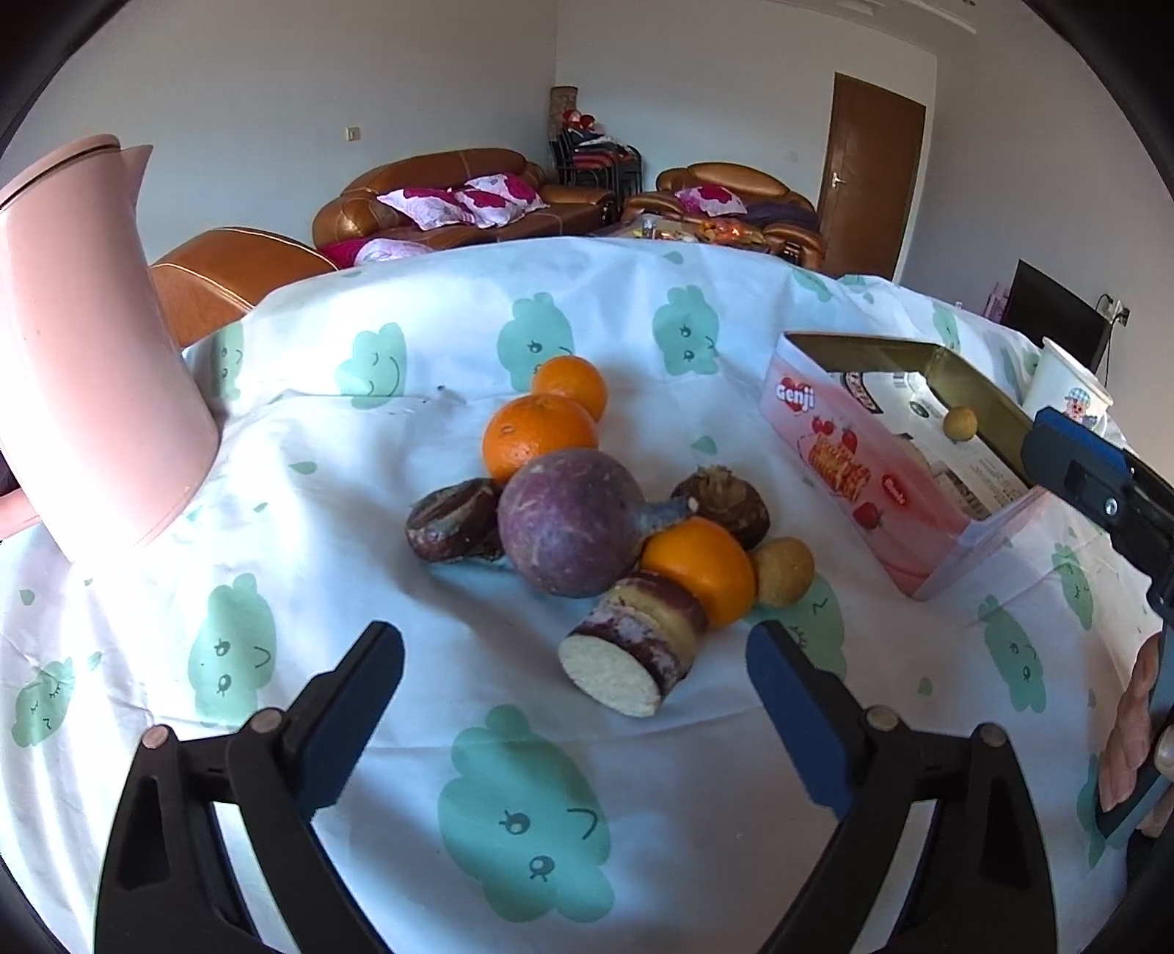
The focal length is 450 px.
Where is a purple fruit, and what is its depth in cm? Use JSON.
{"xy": [577, 521], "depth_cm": 12.6}
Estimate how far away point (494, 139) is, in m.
2.67
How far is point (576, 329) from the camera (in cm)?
25.1
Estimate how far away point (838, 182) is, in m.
2.76
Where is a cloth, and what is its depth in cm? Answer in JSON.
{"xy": [679, 829], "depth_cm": 9.6}
